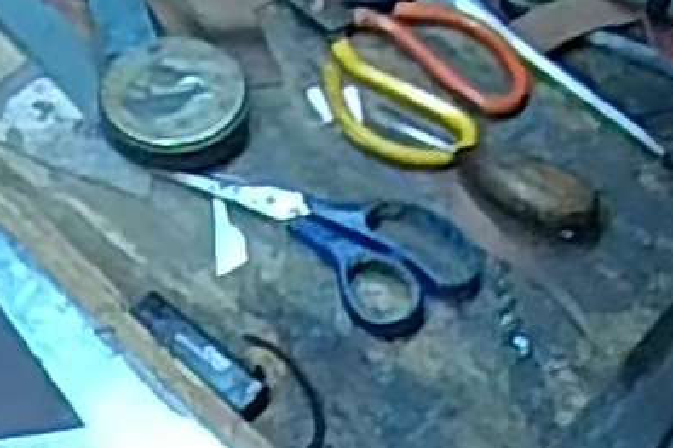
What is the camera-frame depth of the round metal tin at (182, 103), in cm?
71.5
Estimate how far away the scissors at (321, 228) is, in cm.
68.6
